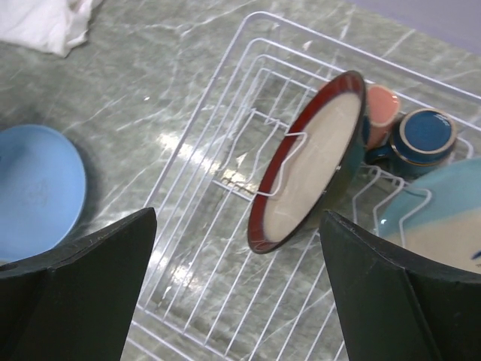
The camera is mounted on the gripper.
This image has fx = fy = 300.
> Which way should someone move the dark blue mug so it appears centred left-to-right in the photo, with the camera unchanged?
Left
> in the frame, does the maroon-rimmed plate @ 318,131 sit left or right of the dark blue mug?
Left
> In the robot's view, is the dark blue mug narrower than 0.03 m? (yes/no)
No
